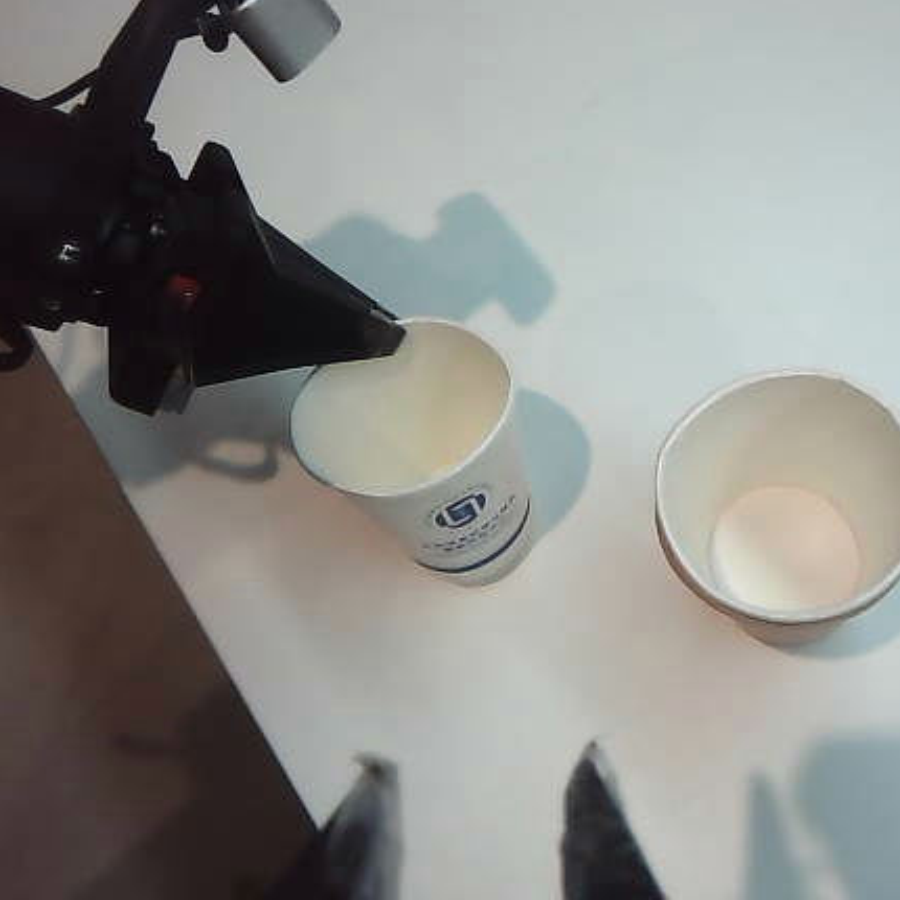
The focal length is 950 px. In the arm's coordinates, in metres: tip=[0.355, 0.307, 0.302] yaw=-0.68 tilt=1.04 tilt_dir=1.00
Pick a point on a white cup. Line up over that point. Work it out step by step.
White cup: pixel (421, 448)
Spot straight below the gripper: (685, 855)
Error right in the image ≈ -0.091 m
Error up in the image ≈ 0.133 m
Image right, in the arm's axes = (cos(yaw), sin(yaw)) = (cos(-0.68), sin(-0.68)) = (0.778, -0.629)
Image up, in the arm's axes = (-sin(yaw), cos(yaw)) = (0.629, 0.778)
Move = error right · image right + error up · image up = -0.091 · (0.778, -0.629) + 0.133 · (0.629, 0.778) = (0.013, 0.161) m
Target = tip + move = (0.355, 0.307) + (0.013, 0.161) = (0.368, 0.468) m
Length of the move = √(0.013² + 0.161²) = 0.162 m
Lined up to begin with (within 0.02 m)? 0.162 ≥ 0.02, so no
